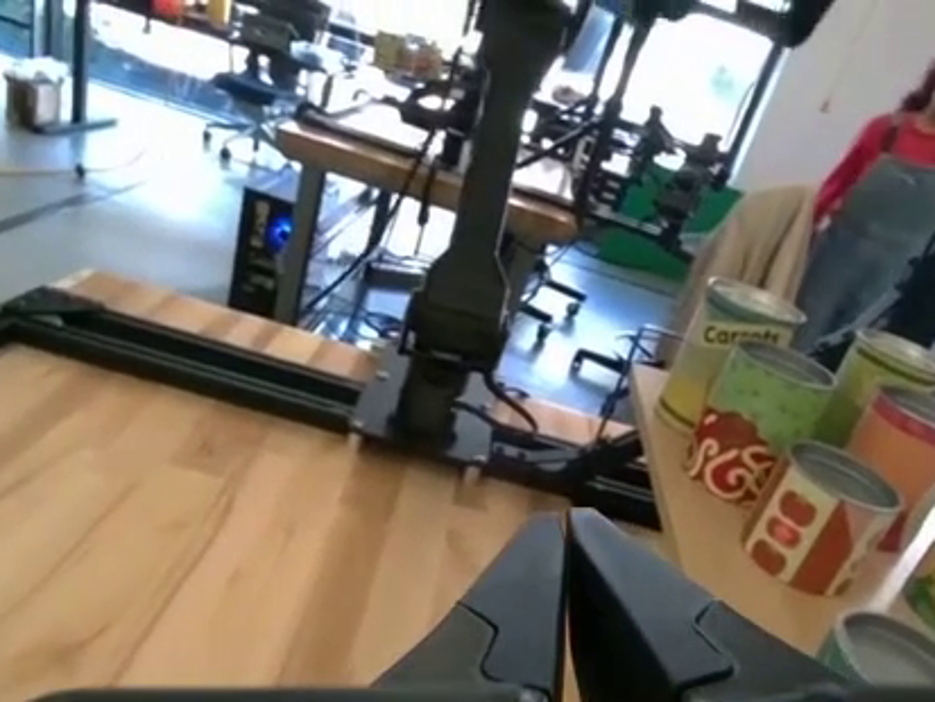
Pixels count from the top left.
Query: Do I correct left or right to get aligned with the green-labelled can near (741, 313)?
Result: Right
Query: Along the gripper's forward direction, how far do the fingertips have left to the green-labelled can near (741, 313)?
Result: 0.369 metres
